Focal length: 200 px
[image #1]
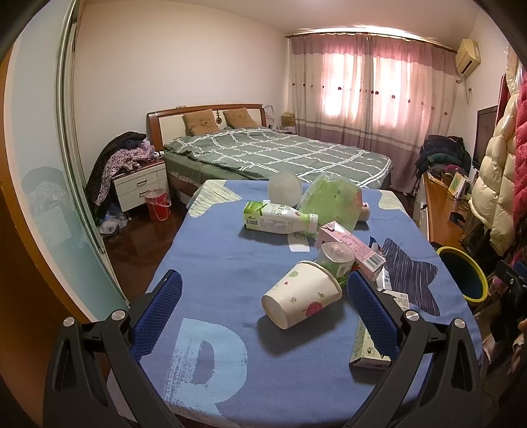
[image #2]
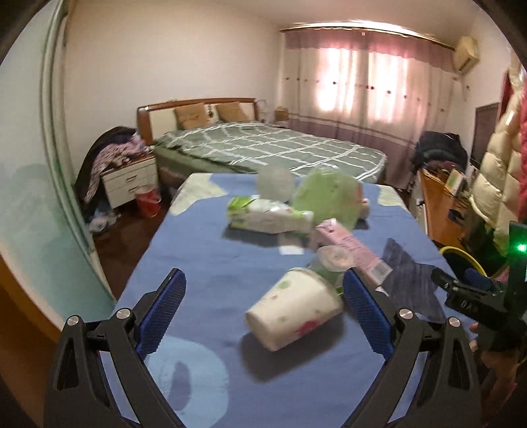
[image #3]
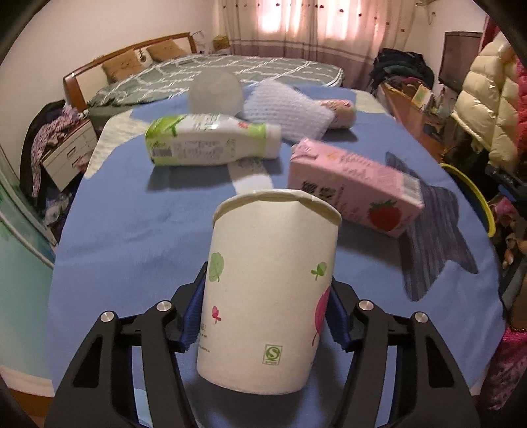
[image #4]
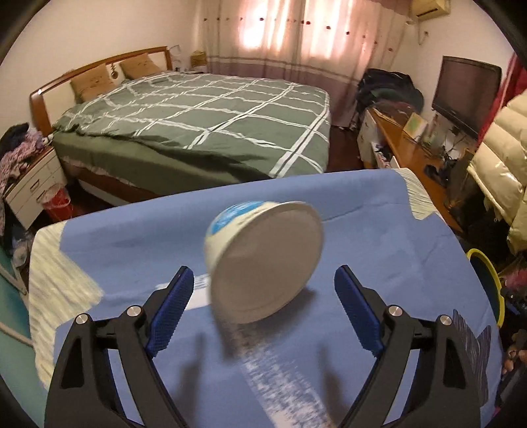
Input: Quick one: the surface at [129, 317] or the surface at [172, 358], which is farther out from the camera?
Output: the surface at [172, 358]
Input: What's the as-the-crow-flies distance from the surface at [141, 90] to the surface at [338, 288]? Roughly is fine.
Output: ~2.1 m
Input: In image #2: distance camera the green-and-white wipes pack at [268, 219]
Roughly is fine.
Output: ~0.4 m
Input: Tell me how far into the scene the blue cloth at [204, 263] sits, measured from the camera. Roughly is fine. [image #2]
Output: ~0.3 m
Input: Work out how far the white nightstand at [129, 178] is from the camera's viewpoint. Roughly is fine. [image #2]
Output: ~1.6 m
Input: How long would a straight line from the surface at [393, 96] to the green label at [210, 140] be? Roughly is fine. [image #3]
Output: ~1.8 m
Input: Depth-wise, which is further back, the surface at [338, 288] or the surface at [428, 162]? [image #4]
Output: the surface at [428, 162]
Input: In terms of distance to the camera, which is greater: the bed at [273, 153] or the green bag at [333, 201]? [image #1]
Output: the bed
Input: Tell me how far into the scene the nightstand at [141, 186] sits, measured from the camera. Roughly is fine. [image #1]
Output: ~1.8 m
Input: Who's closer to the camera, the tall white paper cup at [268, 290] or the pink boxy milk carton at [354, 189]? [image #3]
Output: the tall white paper cup
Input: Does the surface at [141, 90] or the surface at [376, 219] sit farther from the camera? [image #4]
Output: the surface at [141, 90]
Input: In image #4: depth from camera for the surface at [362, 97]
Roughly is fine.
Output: ~1.8 m
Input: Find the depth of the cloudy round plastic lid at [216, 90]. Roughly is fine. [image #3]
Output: ~0.3 m
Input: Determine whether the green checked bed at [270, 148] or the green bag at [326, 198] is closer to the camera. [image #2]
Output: the green bag
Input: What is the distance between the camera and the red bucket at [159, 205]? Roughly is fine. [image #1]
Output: ~1.8 m
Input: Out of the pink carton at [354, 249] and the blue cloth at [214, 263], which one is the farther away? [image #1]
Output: the blue cloth
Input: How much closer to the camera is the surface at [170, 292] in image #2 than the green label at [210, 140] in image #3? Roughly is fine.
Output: 0.1 m
